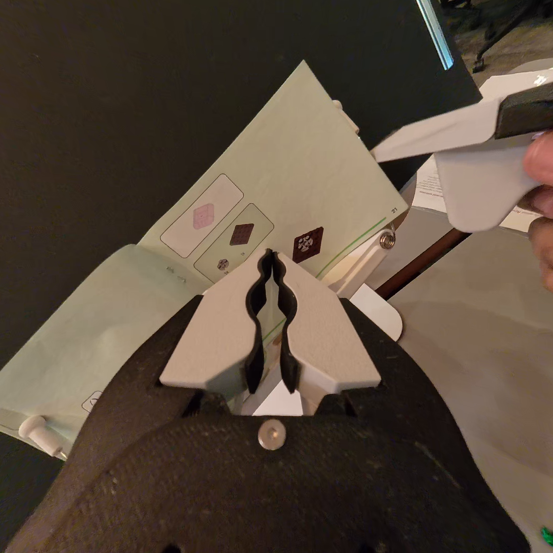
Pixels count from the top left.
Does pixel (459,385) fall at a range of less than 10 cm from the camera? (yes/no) no
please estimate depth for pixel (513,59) 137.0 cm
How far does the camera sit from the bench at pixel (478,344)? 21.4 cm
